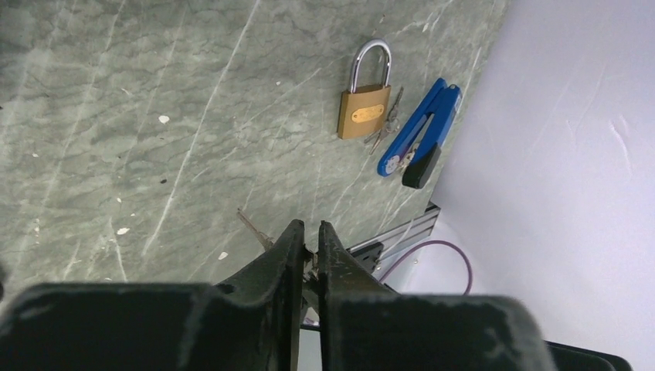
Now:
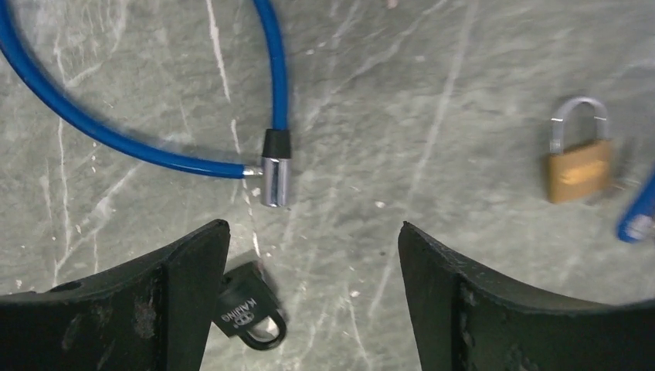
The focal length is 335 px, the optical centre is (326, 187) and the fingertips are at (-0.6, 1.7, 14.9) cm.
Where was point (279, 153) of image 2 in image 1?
out of view
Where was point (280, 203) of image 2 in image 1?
out of view
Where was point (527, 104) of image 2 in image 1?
[337, 34]
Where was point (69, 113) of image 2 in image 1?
out of view
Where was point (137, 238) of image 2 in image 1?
out of view
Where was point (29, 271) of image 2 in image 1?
out of view
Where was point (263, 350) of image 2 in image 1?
out of view
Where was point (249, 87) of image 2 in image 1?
out of view
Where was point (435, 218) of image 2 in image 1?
[230, 142]
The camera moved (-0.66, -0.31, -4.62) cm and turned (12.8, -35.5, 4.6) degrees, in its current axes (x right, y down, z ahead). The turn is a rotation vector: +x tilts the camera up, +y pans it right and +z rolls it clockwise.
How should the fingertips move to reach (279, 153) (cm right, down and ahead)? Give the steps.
Same point in image 1: out of view, so can't triangulate
Estimated depth ≈ 25.8 cm
Right of the camera = (x - centre x) · depth / focal length = (279 - 326) · 25.8 / 335 = -3.6 cm
Down from the camera = (y - centre y) · depth / focal length = (153 - 187) · 25.8 / 335 = -2.6 cm
Offset = (right, down, depth) - fingertips = (-3.6, -2.6, 25.8) - (-0.6, 1.7, 14.9) = (-3.0, -4.3, 10.9) cm
Is that point where the fingertips would close? no
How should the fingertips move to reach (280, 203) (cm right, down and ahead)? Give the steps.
Same point in image 1: out of view, so can't triangulate
Estimated depth ≈ 27.2 cm
Right of the camera = (x - centre x) · depth / focal length = (280 - 326) · 27.2 / 335 = -3.7 cm
Down from the camera = (y - centre y) · depth / focal length = (203 - 187) · 27.2 / 335 = 1.3 cm
Offset = (right, down, depth) - fingertips = (-3.7, 1.3, 27.2) - (-0.6, 1.7, 14.9) = (-3.1, -0.4, 12.3) cm
Is that point where the fingertips would close? no
